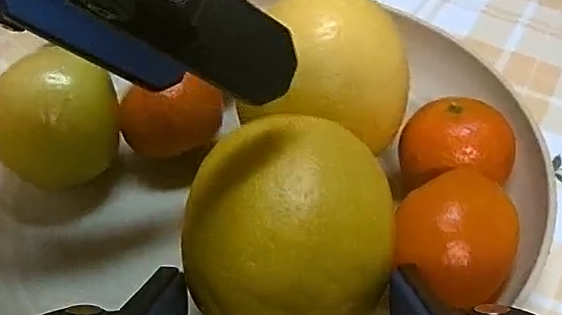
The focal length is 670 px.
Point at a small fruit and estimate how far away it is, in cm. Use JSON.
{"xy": [460, 231], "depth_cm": 16.8}
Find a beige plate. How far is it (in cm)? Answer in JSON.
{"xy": [25, 250], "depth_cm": 19.7}
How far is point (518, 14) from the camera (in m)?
0.317
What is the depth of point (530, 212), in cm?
18.5
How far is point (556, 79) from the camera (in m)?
0.275
